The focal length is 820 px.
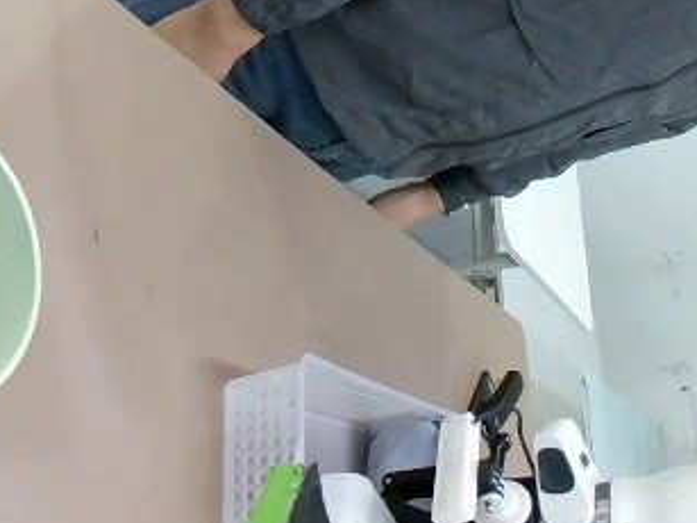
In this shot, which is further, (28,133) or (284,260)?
(284,260)

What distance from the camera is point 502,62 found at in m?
0.713

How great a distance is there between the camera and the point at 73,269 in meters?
0.485

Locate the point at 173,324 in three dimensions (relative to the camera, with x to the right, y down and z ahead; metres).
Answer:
(-0.121, 0.043, 0.559)

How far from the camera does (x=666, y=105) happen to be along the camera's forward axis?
0.761 m

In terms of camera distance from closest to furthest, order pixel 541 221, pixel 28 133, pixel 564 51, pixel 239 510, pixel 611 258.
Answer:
pixel 28 133, pixel 239 510, pixel 564 51, pixel 541 221, pixel 611 258

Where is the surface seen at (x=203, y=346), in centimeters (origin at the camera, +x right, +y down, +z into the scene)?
(-10.5, 6.1, 58.1)

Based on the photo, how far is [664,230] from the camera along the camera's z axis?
346.8cm

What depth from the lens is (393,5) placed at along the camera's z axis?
0.706m

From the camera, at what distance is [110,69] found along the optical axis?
1.768ft

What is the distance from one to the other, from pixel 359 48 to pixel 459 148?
6.97 inches

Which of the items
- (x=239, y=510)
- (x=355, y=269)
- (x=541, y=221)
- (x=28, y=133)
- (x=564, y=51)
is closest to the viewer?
(x=28, y=133)

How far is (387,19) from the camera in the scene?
0.718m

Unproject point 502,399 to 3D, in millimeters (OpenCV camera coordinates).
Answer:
(192, 175, 1018)

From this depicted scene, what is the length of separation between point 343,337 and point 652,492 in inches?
13.19

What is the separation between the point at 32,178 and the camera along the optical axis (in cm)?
46.6

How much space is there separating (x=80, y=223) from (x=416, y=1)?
36.5 centimetres

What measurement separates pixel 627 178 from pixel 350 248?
2.733m

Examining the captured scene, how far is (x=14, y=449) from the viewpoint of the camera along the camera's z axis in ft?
1.385

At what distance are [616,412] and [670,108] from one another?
5.358ft

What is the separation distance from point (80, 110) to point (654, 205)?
321.5 cm

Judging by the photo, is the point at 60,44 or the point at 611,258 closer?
the point at 60,44
